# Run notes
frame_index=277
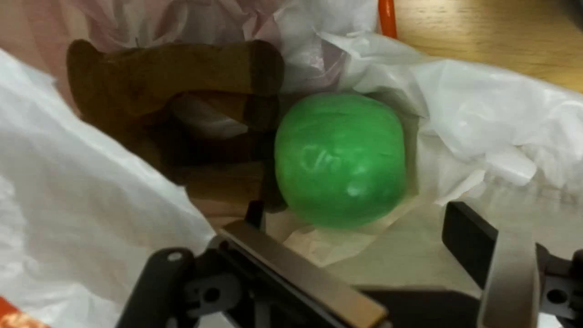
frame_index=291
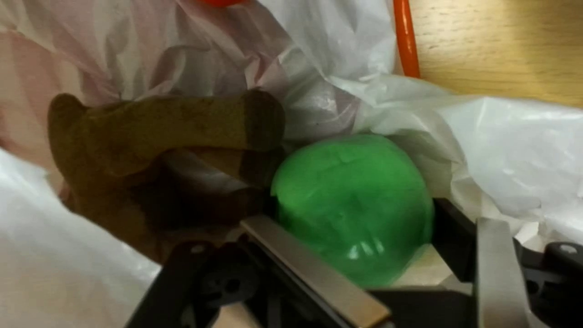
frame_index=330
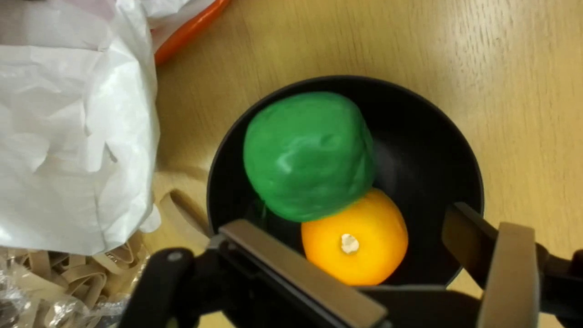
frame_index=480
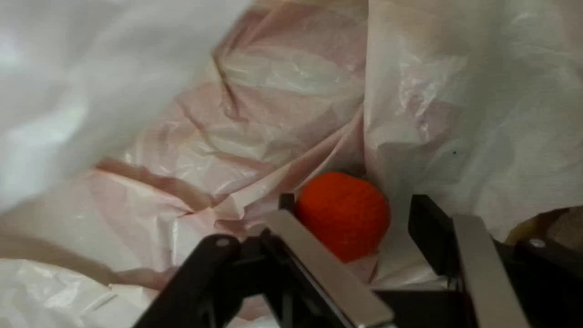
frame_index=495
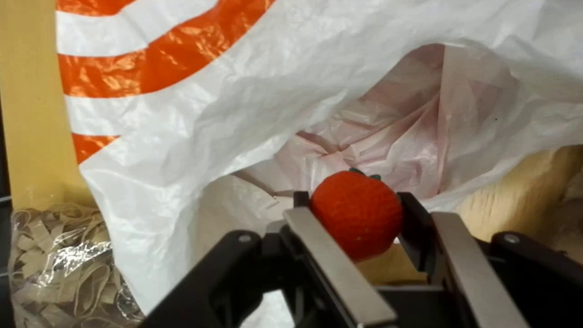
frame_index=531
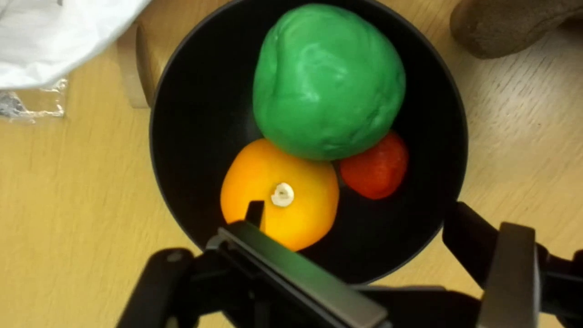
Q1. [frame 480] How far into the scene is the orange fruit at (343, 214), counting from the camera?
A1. approx. 140 mm

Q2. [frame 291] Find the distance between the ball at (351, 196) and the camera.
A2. approx. 137 mm

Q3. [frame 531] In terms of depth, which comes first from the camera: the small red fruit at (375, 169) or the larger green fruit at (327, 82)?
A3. the larger green fruit

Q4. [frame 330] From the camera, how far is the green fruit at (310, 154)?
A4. approx. 174 mm

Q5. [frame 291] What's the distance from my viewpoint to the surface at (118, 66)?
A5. approx. 187 mm

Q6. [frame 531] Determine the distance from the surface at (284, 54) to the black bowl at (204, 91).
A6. approx. 79 mm

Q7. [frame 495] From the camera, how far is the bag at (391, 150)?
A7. approx. 265 mm

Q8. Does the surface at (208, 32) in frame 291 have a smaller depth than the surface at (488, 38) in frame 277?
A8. yes

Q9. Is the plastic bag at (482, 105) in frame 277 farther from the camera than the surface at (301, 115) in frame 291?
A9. no

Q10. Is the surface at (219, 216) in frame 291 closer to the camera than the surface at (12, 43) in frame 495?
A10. yes

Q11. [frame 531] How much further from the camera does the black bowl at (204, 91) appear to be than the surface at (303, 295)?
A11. approx. 124 mm

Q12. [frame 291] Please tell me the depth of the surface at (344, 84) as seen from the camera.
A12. approx. 146 mm

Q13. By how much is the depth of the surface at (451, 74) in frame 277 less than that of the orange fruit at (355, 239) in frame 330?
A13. 80 mm

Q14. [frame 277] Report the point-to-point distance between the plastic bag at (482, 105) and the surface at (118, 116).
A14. approx. 183 mm

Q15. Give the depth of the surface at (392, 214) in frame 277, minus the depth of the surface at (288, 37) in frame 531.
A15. 52 mm

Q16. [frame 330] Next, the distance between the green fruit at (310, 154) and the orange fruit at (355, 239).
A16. approx. 77 mm

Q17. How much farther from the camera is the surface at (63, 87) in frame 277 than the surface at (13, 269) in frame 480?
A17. 34 mm

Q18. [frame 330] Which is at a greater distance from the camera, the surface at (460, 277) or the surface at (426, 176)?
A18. the surface at (460, 277)

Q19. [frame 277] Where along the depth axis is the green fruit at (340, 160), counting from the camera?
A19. approx. 164 mm

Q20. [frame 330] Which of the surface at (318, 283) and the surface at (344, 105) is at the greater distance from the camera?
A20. the surface at (344, 105)

